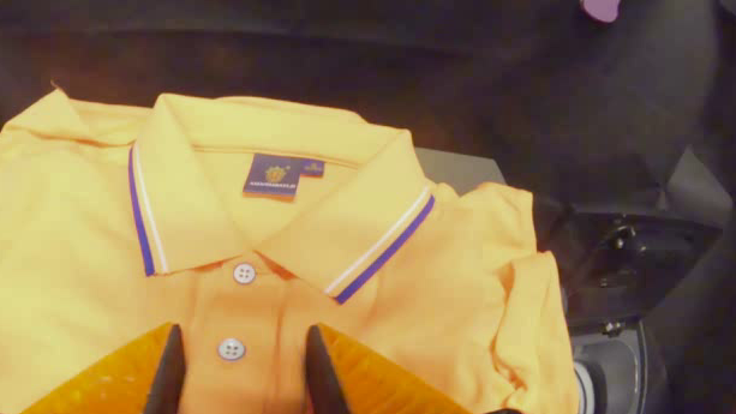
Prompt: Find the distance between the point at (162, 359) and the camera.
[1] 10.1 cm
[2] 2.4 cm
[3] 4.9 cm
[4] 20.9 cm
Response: 1

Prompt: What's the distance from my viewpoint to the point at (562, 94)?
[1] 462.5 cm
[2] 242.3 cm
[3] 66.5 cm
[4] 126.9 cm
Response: 3

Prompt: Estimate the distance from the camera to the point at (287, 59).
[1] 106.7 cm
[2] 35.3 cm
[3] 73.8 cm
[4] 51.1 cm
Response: 4

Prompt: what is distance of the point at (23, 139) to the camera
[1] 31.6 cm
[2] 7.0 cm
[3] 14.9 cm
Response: 3

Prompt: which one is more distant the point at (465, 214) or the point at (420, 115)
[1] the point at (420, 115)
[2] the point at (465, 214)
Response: 1

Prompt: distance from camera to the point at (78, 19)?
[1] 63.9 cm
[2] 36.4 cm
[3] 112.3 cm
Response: 2

